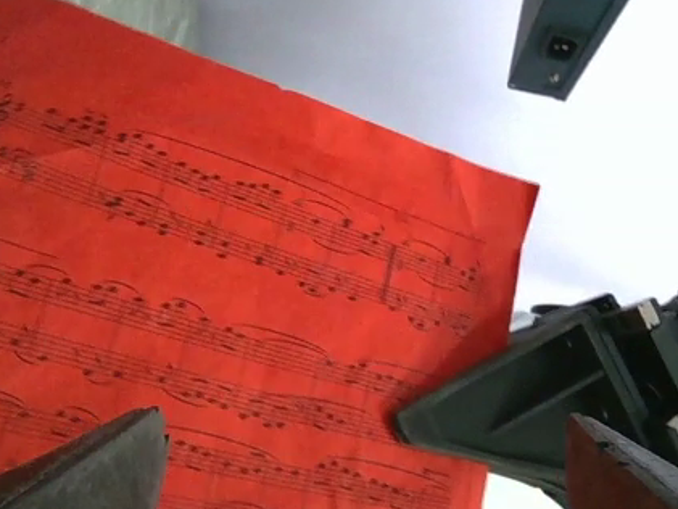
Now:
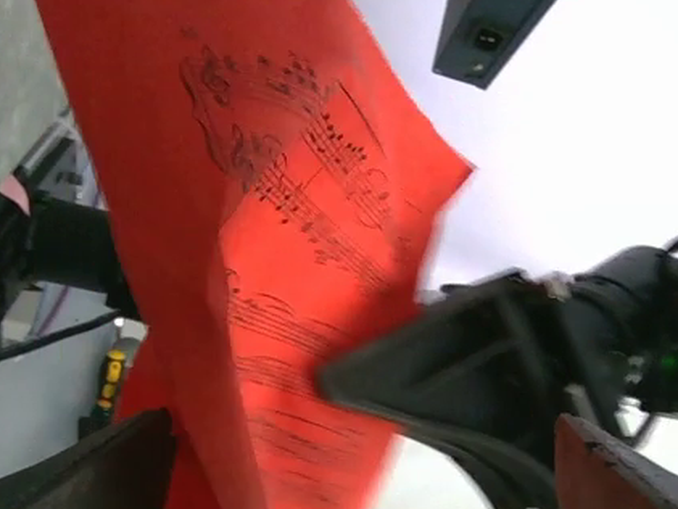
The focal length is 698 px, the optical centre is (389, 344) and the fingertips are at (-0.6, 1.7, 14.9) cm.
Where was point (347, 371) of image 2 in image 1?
[422, 412]
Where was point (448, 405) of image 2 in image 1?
[536, 442]
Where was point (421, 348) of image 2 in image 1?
[502, 385]
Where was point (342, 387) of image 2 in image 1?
[419, 429]
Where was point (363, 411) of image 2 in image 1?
[447, 454]
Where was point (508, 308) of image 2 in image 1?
[594, 337]
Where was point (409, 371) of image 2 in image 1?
[491, 409]
